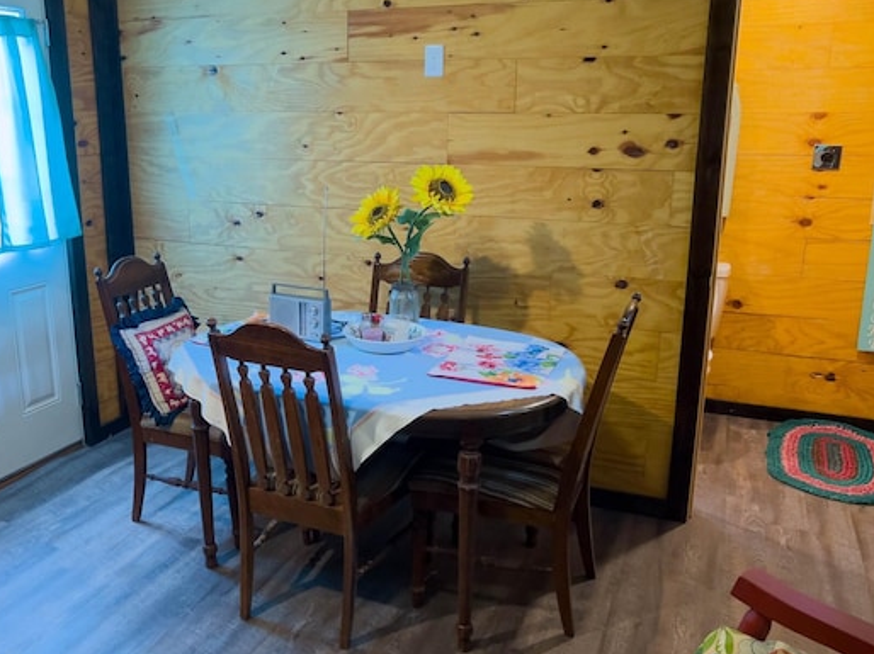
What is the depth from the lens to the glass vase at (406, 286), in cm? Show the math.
Edge pixels: (409, 259), (402, 319)
True size parallel to the image plane ≈ 20.5 cm
Size in pixels = sqrt((409 - 402)^2 + (319 - 259)^2) = 60 px
Focal length ≈ 820 px
Distance from the camera = focal length * true size / size in pixels = 820 * 20.5 / 60 = 280.2 cm
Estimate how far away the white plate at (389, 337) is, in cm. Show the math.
Edge pixels: (344, 331), (424, 337)
True size parallel to the image plane ≈ 26.4 cm
Size in pixels = sqrt((424 - 344)^2 + (337 - 331)^2) = 80 px
Distance from the camera = focal length * true size / size in pixels = 820 * 26.4 / 80 = 270.6 cm
